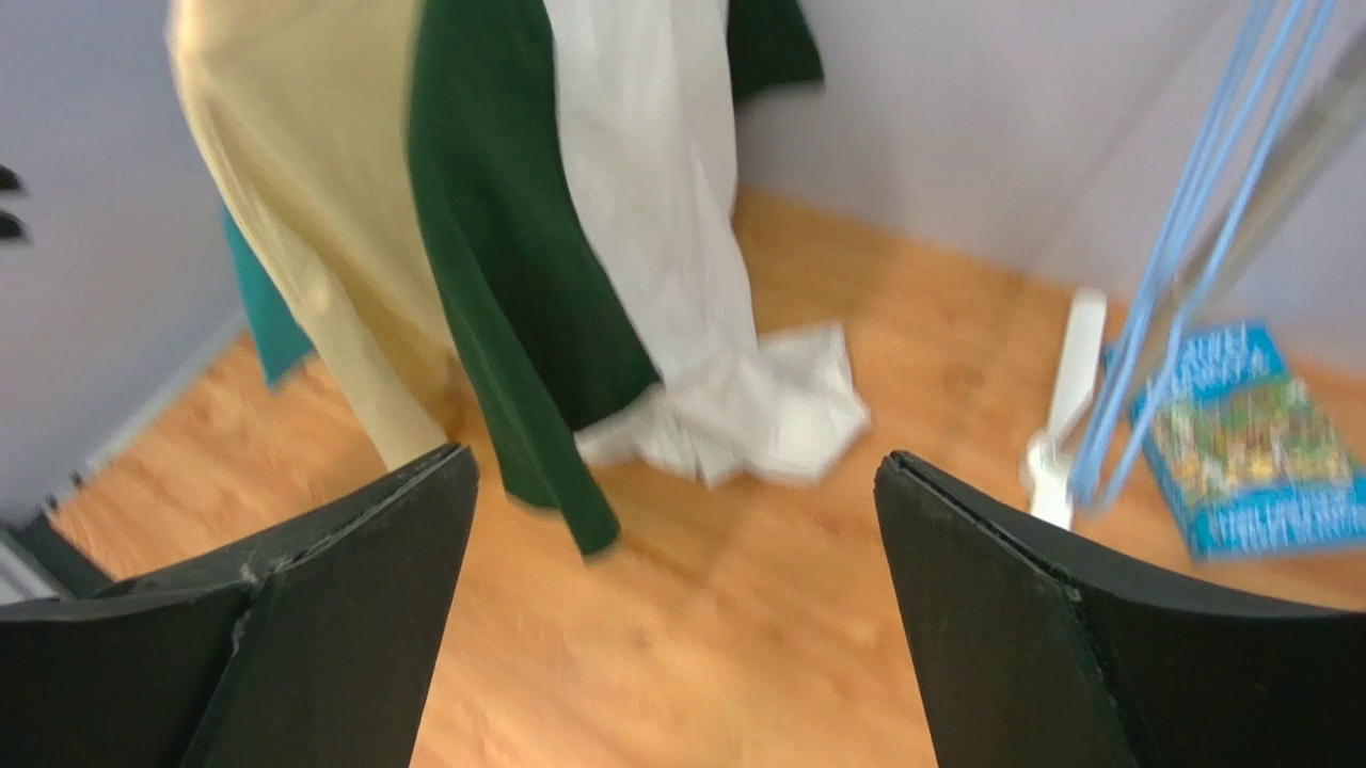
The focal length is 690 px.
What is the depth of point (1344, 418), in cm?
59.3
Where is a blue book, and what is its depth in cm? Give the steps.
Location: (1254, 465)
Endpoints: (1162, 492), (1326, 416)
Span in pixels = sqrt((1326 - 1162)^2 + (492 - 416)^2) = 181 px
Real span ≈ 14.8 cm
Distance = focal length * real span / span in pixels = 690 * 14.8 / 181 = 56.4 cm
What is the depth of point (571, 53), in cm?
33.3
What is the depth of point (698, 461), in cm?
63.6
